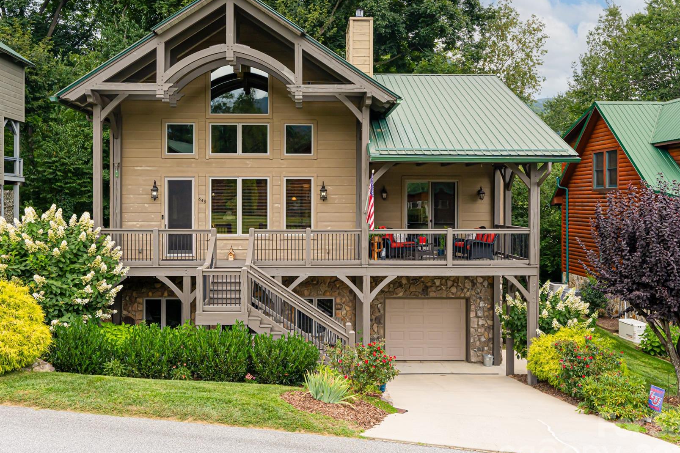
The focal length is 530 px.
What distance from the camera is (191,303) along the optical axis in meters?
14.0

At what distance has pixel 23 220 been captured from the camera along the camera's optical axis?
428 inches

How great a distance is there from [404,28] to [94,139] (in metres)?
19.2

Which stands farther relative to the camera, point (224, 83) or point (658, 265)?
point (224, 83)

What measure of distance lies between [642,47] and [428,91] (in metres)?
22.6

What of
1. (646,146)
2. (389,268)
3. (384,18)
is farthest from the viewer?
(384,18)

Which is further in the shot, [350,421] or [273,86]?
[273,86]

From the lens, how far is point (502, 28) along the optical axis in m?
31.9

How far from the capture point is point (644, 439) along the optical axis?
9206 millimetres

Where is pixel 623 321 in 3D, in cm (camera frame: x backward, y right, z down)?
(-1808, 926, 308)

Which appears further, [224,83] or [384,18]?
[384,18]

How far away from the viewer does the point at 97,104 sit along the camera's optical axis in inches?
496

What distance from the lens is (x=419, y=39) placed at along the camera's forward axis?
2817 centimetres

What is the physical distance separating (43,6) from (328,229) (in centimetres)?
2913

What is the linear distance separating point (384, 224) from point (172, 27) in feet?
26.0

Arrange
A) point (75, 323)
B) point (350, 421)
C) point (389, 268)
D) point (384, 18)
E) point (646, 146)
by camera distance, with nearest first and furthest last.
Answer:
point (350, 421)
point (75, 323)
point (389, 268)
point (646, 146)
point (384, 18)

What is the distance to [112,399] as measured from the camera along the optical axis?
27.4ft

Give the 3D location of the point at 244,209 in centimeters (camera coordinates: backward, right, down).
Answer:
(-1475, -271, -50)

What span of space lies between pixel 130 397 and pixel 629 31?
1449 inches

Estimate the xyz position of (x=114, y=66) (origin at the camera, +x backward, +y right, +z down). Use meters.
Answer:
(-12.24, -5.45, -3.88)

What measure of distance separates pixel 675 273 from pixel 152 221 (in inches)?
492

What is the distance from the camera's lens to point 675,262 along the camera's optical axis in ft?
36.6

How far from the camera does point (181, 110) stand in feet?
47.5
